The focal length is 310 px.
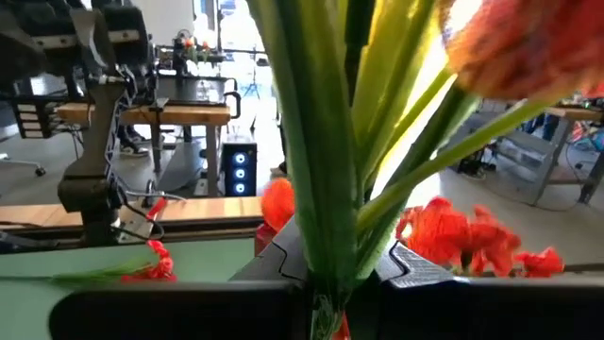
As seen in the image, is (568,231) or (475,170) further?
(475,170)

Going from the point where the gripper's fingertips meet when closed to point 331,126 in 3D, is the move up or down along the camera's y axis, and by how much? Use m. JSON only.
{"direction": "up", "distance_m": 0.026}

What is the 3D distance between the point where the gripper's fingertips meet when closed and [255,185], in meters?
2.208

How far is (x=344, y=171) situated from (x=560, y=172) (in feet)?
11.516

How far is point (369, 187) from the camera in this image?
0.073m

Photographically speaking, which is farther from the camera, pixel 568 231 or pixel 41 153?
pixel 41 153

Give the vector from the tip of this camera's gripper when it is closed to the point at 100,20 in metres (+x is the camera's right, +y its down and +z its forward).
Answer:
(-0.221, -0.174, 0.211)

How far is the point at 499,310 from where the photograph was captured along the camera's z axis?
3.5 centimetres

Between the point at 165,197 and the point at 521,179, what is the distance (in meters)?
3.321

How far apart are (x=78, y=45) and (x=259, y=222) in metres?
0.446

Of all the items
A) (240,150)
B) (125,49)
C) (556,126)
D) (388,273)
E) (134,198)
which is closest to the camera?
(388,273)

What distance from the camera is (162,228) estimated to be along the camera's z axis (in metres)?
0.617

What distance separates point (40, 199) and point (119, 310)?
279.2 cm

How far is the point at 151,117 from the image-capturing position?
144.0 centimetres

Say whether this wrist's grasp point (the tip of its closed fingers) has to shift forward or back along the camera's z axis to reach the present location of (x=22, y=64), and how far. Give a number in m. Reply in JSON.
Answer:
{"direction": "forward", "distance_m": 0.167}

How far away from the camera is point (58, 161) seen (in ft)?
8.894

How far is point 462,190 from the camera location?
9.264 feet

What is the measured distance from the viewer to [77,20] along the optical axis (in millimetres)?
301

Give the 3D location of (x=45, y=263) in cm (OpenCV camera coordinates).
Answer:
(-43.4, 16.5, 51.7)

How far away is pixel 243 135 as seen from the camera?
91.41 inches

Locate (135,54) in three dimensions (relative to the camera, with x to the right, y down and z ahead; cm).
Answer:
(-19.6, -13.4, 36.2)

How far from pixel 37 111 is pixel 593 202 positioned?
13.814ft

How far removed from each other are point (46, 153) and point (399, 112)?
3655mm

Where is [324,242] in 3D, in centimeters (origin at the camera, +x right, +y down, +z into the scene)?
(0.5, 1.6, 6.8)

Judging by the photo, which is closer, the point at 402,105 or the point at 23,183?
the point at 402,105

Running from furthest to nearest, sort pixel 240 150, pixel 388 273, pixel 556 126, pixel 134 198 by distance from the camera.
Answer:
pixel 556 126
pixel 240 150
pixel 134 198
pixel 388 273

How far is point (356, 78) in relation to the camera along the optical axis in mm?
64
